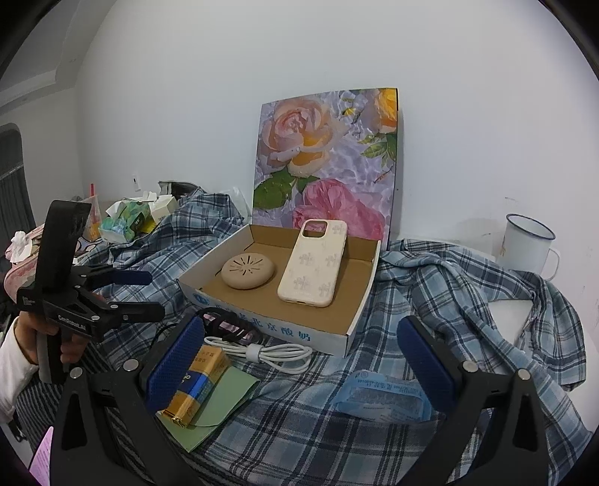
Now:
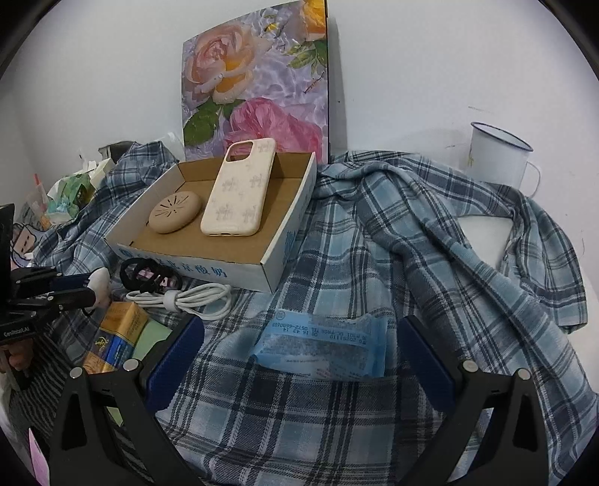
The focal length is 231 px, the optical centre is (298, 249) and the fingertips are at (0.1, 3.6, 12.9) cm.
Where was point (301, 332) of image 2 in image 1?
[379, 387]
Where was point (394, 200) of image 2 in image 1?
[442, 289]
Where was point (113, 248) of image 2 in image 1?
[184, 290]
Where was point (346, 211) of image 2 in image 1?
[402, 295]
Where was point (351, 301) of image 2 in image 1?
[405, 368]
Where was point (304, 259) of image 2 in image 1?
[371, 333]
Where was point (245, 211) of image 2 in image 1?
[321, 286]
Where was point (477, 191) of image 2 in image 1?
[505, 279]
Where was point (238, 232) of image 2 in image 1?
[313, 303]
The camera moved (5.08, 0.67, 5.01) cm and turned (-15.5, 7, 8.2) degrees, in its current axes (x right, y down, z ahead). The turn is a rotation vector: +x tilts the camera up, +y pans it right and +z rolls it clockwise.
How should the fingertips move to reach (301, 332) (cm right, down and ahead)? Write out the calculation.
Match in image 1: (379, 387)
Lens distortion: too large to triangulate
Depth by eye ≈ 12.0 cm
Right of the camera ≈ 0.1 cm
Down from the camera ≈ 4.5 cm
Offset = (right, down, depth) - fingertips = (0.1, 4.5, 12.0) - (0.1, 3.6, 12.9) = (0.0, 0.9, -0.9) cm
Between the fingers? yes
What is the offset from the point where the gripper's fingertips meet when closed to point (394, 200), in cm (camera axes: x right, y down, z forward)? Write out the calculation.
Match in image 1: (442, 289)
Lens distortion: too large to triangulate
Depth by eye ≈ 20.6 cm
Right of the camera ≈ 9.2 cm
Down from the camera ≈ -4.8 cm
Offset = (right, down, depth) - fingertips = (9.2, -4.8, 20.6) - (0.1, 3.6, 12.9) = (9.1, -8.4, 7.7) cm
Between the fingers? no
